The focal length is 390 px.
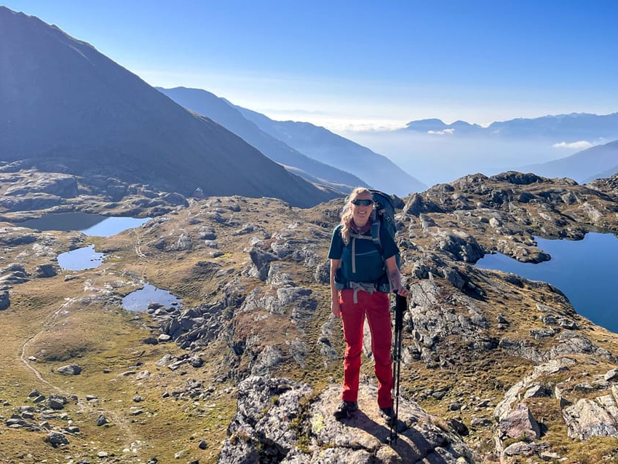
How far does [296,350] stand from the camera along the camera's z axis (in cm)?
4996

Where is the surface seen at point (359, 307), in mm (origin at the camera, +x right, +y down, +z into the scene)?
(1524, 2278, 11425)

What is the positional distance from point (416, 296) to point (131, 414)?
39.2 meters

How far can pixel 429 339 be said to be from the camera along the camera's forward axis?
42021mm

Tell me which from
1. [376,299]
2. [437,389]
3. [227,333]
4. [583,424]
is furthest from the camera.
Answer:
[227,333]

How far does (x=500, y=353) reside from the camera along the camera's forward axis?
36.9 metres

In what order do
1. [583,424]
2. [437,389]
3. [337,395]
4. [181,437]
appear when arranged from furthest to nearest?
[181,437], [437,389], [583,424], [337,395]

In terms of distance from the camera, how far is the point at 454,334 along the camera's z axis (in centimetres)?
4162

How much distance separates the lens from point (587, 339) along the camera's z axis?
36.7m

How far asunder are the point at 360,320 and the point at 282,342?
42.3 metres

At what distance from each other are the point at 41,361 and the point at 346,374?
73784 mm

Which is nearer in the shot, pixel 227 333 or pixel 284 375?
pixel 284 375

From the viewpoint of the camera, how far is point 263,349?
51.7 meters

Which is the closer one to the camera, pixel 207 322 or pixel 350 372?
pixel 350 372

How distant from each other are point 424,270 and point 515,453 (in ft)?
127

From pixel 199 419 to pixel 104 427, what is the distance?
11.2m

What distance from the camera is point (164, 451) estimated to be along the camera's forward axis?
3922 centimetres

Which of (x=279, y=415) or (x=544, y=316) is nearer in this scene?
(x=279, y=415)

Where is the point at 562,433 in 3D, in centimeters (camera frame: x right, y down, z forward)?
(1203, 962, 1799)

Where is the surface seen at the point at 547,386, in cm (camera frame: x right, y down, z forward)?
(1480, 963, 2351)

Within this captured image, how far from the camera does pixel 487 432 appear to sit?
896 inches

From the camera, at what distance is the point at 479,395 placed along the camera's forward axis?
3160 cm

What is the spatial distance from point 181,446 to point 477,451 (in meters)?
31.1
